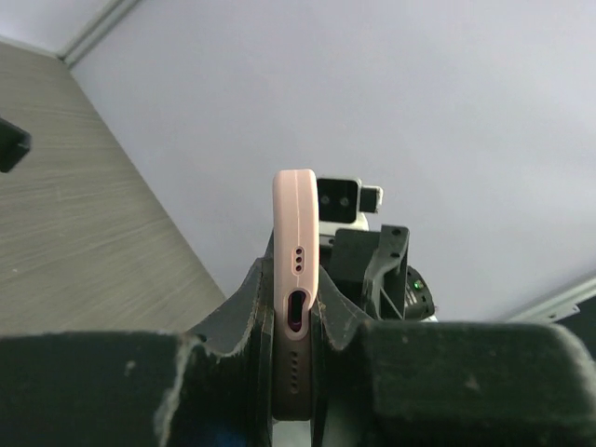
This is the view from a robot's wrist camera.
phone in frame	True.
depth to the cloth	No cloth in this image.
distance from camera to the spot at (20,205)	50 cm.
